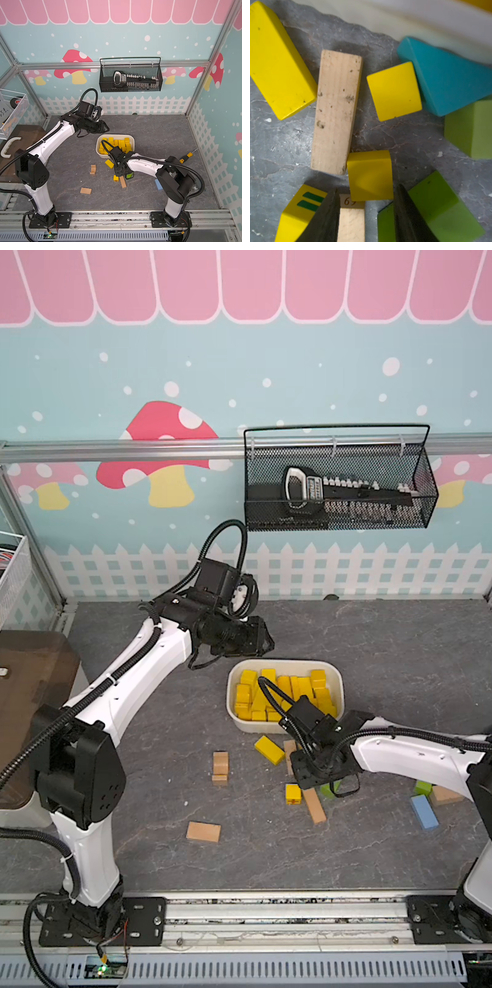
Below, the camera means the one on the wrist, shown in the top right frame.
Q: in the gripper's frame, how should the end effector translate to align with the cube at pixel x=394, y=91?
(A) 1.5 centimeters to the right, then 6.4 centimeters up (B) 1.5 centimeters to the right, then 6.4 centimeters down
A
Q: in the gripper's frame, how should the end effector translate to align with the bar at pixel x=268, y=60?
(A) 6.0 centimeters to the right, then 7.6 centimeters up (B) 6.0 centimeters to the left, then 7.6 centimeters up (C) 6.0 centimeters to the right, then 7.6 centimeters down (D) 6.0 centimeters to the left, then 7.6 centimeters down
B
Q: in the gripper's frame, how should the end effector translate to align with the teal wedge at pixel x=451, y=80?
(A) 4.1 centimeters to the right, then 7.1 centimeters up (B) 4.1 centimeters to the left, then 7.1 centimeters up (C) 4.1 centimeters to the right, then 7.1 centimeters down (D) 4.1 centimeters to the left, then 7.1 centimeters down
A
